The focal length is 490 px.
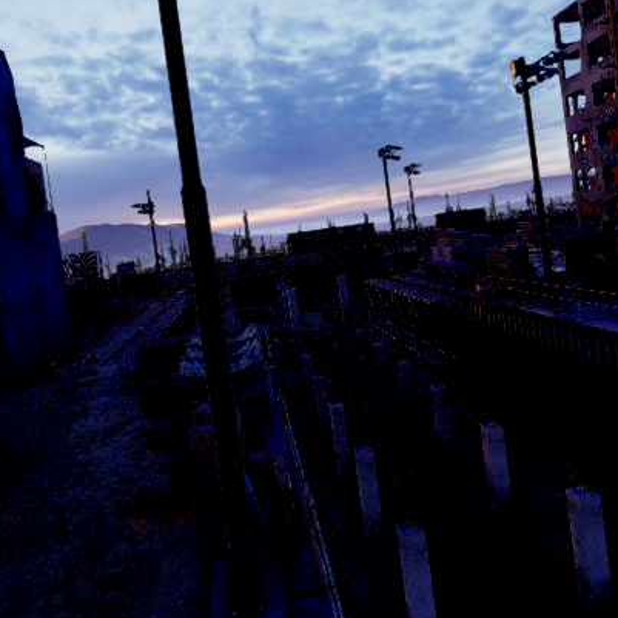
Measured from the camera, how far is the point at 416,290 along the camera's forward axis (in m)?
35.3

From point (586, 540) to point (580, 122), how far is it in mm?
48010

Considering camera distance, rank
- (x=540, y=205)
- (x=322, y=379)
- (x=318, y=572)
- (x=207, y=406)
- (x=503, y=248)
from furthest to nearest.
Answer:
(x=322, y=379) → (x=503, y=248) → (x=540, y=205) → (x=207, y=406) → (x=318, y=572)

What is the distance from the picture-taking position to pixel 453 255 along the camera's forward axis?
37975 millimetres

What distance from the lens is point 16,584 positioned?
8552mm

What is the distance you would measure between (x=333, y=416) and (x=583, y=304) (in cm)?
1257

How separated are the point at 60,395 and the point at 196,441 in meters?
11.1

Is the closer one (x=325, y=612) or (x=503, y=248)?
(x=325, y=612)

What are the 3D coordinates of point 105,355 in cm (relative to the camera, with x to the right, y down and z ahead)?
(-1079, 227, 2631)

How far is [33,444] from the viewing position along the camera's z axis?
1457 cm

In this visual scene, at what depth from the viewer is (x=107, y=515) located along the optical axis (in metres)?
10.3

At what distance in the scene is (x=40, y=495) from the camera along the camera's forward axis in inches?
452

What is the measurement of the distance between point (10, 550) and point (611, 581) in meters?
15.0

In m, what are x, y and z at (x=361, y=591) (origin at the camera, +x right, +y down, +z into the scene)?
(1.69, 9.17, 17.98)

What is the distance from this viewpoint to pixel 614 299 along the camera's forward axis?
2331 cm

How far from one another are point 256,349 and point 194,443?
170 inches

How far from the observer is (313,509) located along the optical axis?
22.9 feet

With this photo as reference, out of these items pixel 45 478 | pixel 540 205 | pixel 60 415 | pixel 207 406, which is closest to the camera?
pixel 207 406

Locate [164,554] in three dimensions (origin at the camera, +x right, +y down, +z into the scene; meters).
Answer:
(-2.40, 3.92, 8.66)

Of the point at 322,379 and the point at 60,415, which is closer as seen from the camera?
the point at 60,415

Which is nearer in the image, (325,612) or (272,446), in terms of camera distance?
(325,612)

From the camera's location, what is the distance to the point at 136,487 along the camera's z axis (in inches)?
438

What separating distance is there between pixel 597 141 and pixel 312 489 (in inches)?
2031
